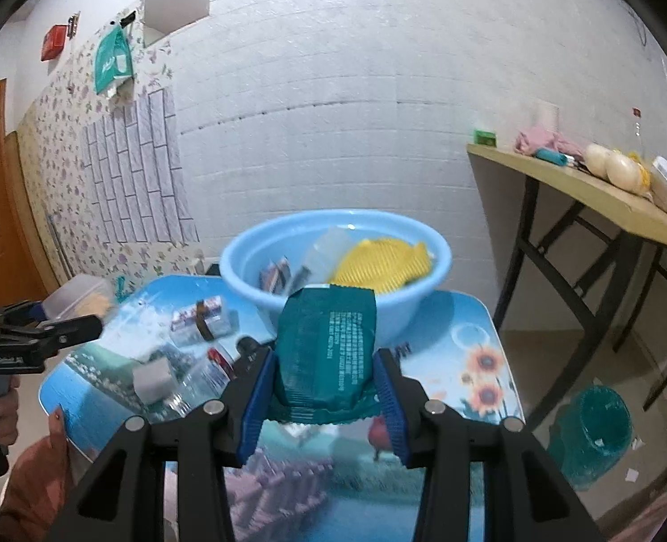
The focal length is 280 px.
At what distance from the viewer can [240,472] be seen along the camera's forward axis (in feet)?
0.53

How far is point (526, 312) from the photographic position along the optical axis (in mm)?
860

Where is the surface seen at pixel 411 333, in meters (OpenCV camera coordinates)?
(0.090, 0.072, 0.303)

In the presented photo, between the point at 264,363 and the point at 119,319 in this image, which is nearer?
the point at 264,363

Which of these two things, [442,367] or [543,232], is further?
[543,232]

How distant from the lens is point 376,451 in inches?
7.03

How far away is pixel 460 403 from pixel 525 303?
87.4 cm

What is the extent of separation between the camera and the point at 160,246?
0.97 meters

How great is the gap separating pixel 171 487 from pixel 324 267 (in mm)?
249

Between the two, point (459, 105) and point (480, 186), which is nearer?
point (459, 105)

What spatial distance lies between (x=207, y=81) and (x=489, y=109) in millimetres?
826

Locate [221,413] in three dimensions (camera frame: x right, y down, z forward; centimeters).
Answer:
(-3.3, 4.1, 6.7)

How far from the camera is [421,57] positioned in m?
0.54

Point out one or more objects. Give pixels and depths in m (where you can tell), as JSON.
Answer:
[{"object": "dark green packet", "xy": [328, 348], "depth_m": 0.120}, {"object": "table", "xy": [492, 340], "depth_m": 0.279}, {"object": "light blue basin", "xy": [256, 259], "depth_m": 0.344}, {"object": "white block", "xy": [151, 380], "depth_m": 0.210}, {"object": "clear bottle", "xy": [198, 382]}, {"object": "small strapped box", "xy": [203, 324], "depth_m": 0.286}]

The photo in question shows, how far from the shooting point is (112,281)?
1138 millimetres

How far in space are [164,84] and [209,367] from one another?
95.0cm

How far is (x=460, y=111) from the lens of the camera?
1.958 ft

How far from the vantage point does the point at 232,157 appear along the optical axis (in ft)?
2.48
